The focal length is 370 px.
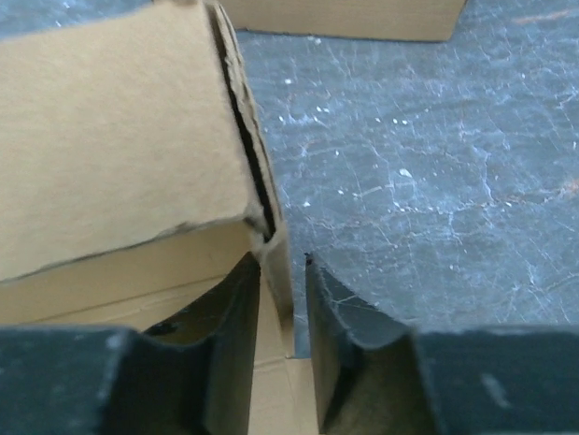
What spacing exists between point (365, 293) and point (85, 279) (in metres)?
0.182

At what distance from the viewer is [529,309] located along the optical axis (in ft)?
0.754

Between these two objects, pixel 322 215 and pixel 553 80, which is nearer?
pixel 322 215

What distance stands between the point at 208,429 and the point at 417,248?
0.207 m

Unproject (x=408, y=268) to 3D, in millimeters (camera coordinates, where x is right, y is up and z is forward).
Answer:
(79, -33, 241)

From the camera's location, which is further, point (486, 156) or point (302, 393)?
point (486, 156)

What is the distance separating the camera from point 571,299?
0.762 feet

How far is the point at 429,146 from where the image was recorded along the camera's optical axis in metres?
0.277

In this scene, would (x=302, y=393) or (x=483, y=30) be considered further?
(x=483, y=30)

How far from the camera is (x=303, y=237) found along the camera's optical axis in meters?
0.249

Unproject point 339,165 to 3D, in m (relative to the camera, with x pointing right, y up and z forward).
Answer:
(0.037, 0.039, 0.272)

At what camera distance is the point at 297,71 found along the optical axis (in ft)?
1.008

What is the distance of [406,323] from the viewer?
227 mm

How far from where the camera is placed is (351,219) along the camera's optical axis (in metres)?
0.254

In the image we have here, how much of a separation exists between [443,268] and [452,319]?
3.2 centimetres

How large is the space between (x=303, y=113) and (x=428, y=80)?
11.0 cm

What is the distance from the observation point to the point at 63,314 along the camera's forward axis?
0.228 m

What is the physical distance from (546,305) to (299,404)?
168 millimetres

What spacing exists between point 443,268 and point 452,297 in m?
0.019

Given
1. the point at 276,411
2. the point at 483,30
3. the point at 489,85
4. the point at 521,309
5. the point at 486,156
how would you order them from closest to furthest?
the point at 276,411
the point at 521,309
the point at 486,156
the point at 489,85
the point at 483,30

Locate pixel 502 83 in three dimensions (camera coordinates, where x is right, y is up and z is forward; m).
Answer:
(0.177, 0.111, 0.301)

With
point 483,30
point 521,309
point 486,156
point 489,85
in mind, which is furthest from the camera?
point 483,30

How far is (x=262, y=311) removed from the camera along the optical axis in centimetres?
22.5
